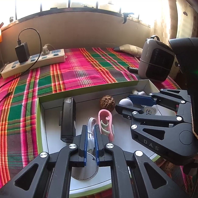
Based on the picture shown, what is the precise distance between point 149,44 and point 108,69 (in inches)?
5.68

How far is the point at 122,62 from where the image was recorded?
330mm

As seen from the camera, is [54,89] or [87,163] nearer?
[87,163]

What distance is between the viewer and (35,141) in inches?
4.32

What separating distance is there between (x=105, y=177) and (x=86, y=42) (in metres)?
0.529

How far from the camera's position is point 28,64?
0.733ft

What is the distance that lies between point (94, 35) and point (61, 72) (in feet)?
1.091

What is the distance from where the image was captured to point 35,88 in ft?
0.598

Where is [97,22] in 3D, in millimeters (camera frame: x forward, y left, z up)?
(365, -6, 390)

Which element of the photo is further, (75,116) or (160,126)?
(75,116)

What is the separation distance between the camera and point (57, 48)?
389 mm

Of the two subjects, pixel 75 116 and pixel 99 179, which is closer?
pixel 99 179

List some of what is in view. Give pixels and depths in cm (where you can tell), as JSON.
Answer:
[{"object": "pink clip", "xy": [105, 120], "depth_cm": 14.1}, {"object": "white cable", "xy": [91, 122]}, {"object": "white tray", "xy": [53, 137], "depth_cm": 12.0}, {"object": "knob", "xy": [126, 102], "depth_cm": 15.4}]

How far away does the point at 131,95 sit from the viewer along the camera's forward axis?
0.560ft

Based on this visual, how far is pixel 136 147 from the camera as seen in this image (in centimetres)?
12.8

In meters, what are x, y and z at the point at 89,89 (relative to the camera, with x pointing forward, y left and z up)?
(0.156, 0.016, 0.016)

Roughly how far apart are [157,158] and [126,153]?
7.9 centimetres

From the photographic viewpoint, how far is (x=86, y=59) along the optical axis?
30.2 cm
